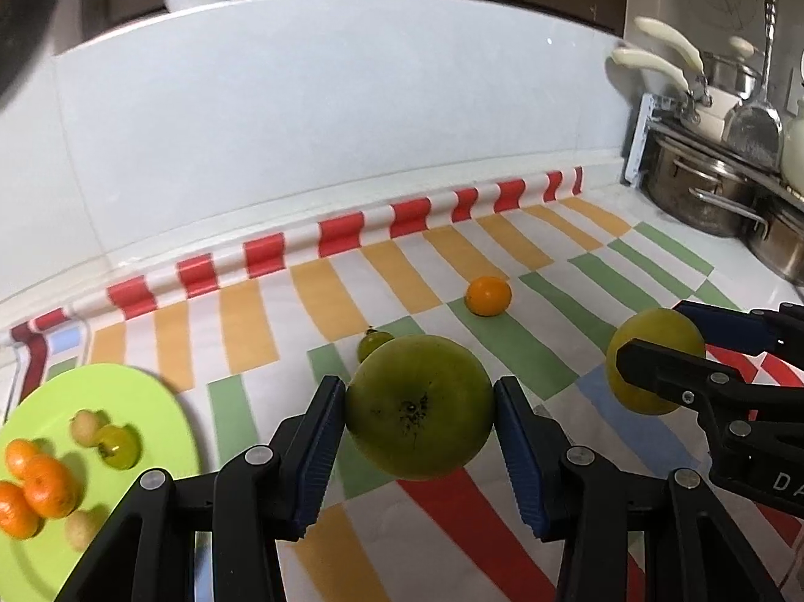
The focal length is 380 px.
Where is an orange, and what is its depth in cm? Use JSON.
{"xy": [489, 294], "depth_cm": 28.5}
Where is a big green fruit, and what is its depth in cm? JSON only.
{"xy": [417, 398], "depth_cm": 10.7}
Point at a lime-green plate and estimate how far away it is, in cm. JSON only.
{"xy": [125, 391], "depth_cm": 19.7}
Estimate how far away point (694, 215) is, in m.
0.45
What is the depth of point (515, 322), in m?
0.29
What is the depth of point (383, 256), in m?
0.36
